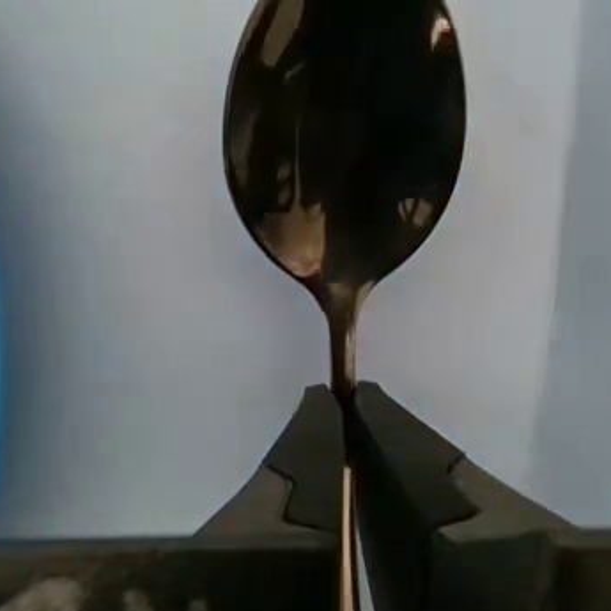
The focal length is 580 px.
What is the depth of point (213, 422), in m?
0.122
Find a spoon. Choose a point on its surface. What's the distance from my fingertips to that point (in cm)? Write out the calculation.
Where the fingertips would meet: pixel (345, 413), depth ≈ 10.9 cm
Spoon: pixel (346, 103), depth ≈ 9.4 cm
Ahead = object depth - fingertip depth = 9.4 - 10.9 = -1.5 cm
Right of the fingertips ≈ -0.1 cm
Down from the fingertips ≈ -5.3 cm
Straight-line distance = √(ahead² + right² + down²) = √((-1.5)² + (-0.1)² + (-5.3)²) = 5.5 cm
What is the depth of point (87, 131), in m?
0.118
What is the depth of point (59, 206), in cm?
11.7
